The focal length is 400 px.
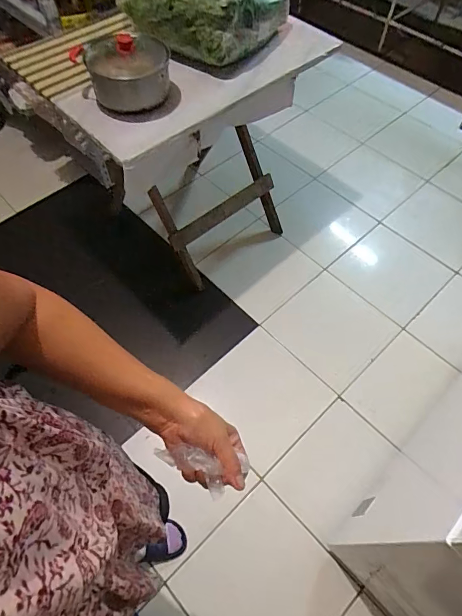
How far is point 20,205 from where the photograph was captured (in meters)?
1.953

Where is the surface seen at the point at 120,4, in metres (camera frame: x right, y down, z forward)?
(-0.332, -0.909, 1.202)

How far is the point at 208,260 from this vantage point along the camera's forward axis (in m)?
1.647

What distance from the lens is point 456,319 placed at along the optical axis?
152.8 centimetres

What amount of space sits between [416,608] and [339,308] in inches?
36.62

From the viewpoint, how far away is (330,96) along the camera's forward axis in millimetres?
2073

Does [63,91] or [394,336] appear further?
[394,336]

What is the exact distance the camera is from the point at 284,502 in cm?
122.8

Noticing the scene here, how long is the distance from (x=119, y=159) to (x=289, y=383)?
90.7cm

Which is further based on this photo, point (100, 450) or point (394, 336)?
point (394, 336)

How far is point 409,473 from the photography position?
1220 mm

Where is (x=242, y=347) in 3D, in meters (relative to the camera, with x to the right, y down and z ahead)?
(0.042, 0.146, 1.472)

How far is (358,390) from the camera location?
4.554 feet

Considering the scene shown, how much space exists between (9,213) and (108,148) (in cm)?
114.2

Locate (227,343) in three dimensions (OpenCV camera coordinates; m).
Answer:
(-0.013, 0.131, 1.478)

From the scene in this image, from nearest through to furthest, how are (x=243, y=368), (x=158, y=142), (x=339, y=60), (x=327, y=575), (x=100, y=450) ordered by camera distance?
1. (x=100, y=450)
2. (x=158, y=142)
3. (x=327, y=575)
4. (x=243, y=368)
5. (x=339, y=60)

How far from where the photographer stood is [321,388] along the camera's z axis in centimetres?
139.7

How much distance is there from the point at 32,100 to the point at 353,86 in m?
1.569

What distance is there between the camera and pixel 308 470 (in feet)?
4.201

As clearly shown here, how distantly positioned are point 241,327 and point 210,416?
104.3 cm

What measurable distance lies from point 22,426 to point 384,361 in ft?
4.386

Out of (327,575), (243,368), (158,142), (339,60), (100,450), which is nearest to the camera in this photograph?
(100,450)
